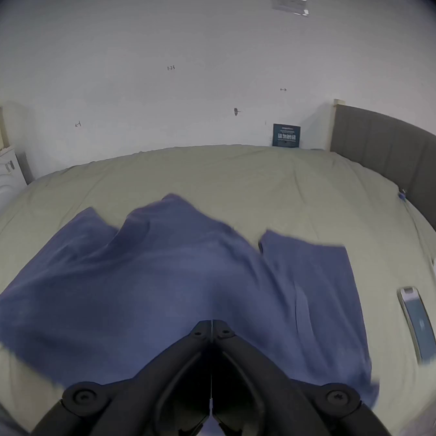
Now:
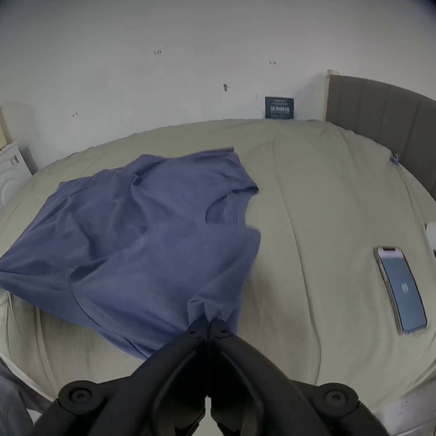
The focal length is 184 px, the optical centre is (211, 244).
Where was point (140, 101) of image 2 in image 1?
[147, 117]
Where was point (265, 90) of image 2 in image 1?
[274, 116]
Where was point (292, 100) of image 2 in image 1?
[298, 128]
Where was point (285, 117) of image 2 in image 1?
[292, 145]
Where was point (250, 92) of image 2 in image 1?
[259, 118]
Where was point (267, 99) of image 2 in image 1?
[275, 126]
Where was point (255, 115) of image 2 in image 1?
[263, 142]
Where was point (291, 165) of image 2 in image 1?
[318, 205]
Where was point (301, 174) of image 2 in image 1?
[329, 216]
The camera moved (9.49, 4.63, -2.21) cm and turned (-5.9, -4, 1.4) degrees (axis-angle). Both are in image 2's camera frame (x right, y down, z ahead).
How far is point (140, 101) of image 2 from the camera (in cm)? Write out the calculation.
In image 1: (147, 117)
Lens distortion: too large to triangulate
Depth ≈ 81.8 cm
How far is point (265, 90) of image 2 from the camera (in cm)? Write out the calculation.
In image 1: (274, 116)
Lens distortion: too large to triangulate
Depth ≈ 77.6 cm
